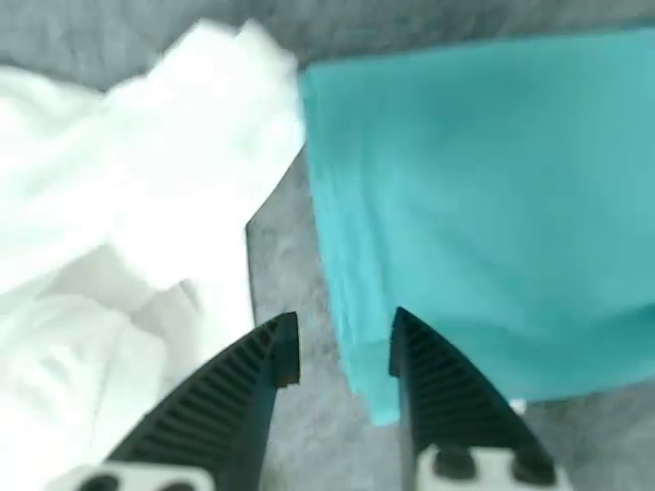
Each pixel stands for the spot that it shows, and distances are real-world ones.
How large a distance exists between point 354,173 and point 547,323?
0.11m

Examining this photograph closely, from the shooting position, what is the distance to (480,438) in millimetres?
82

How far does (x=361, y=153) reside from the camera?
0.591 ft

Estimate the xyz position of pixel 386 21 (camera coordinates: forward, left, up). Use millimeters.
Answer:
(166, -22, 80)

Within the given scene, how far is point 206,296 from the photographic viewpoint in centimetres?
19.3

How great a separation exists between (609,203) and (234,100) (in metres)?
0.15

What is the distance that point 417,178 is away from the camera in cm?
18.3

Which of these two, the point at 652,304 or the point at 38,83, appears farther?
the point at 652,304

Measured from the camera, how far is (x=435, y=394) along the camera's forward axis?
0.10 m

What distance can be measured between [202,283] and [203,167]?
51 mm

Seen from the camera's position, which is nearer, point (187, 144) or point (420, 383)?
point (420, 383)

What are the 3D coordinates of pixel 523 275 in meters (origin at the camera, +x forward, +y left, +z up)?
(0.195, -0.083, -0.012)

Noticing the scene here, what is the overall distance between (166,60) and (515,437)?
0.14m

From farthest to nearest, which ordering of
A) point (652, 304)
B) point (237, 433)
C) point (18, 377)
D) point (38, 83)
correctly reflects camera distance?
point (652, 304) > point (38, 83) > point (18, 377) > point (237, 433)

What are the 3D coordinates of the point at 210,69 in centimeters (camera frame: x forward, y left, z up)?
(13.6, 3.4, 5.2)

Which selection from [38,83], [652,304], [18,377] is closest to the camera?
[18,377]

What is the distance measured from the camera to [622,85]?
6.77 inches

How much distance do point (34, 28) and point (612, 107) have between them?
21.5 centimetres

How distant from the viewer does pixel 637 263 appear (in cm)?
19.4

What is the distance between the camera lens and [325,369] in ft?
0.69

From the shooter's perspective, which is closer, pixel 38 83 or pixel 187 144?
pixel 187 144

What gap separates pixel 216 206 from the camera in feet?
0.57
